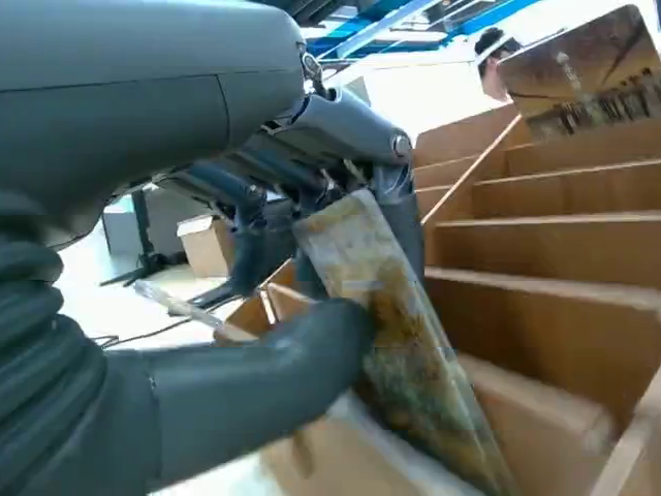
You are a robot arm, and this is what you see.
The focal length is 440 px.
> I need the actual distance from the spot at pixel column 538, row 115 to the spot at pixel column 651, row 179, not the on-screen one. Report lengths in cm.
8 cm
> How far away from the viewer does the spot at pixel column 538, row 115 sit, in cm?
19 cm
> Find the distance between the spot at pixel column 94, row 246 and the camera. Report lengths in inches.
53 in
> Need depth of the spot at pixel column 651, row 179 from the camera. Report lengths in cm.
12 cm
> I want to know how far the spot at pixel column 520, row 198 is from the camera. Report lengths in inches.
6 in
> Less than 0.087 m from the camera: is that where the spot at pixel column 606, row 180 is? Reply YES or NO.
NO
